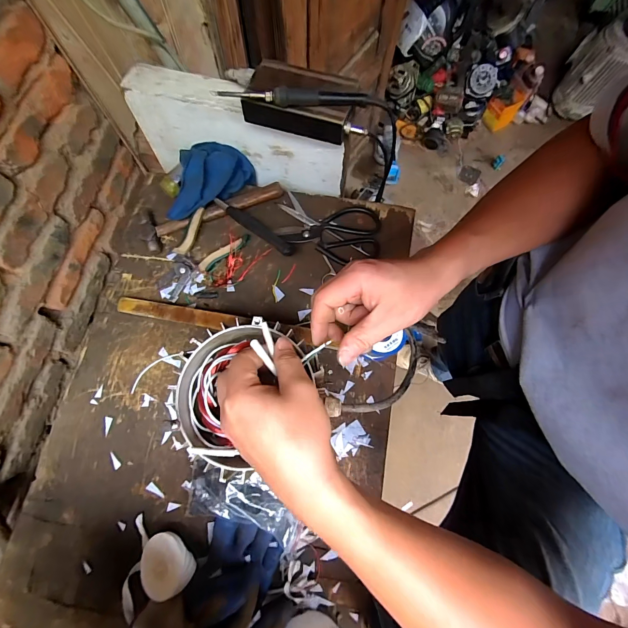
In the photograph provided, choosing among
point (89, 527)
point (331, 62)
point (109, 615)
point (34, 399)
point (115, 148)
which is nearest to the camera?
point (109, 615)

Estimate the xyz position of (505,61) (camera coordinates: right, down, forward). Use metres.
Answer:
(0.655, -0.867, 1.118)

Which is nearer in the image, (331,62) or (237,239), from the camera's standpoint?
(237,239)

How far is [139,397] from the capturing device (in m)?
0.460

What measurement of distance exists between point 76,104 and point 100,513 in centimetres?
63.3

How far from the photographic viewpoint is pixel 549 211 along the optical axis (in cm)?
30.3

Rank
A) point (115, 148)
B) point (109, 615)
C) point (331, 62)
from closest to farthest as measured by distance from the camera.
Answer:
1. point (109, 615)
2. point (115, 148)
3. point (331, 62)

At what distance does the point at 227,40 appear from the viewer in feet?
2.094

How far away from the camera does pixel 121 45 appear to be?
495 mm

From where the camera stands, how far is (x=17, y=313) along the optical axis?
0.524m

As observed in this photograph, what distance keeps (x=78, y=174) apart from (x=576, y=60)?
151.3cm

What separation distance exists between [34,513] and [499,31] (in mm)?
1721

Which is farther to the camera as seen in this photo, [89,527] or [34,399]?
[34,399]

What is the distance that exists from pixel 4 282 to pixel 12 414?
0.223 m

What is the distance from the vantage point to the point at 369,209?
545 millimetres

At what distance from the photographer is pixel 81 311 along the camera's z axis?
0.661 m

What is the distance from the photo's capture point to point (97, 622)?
0.370 metres

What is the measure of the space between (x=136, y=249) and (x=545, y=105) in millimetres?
1523

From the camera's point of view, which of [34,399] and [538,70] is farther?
[538,70]

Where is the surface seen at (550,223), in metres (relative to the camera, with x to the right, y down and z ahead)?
(0.224, -0.085, 0.309)

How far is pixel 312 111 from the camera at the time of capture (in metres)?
0.432

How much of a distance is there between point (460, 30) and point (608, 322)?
4.373ft

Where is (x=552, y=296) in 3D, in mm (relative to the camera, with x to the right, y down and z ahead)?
(229, -16, 313)
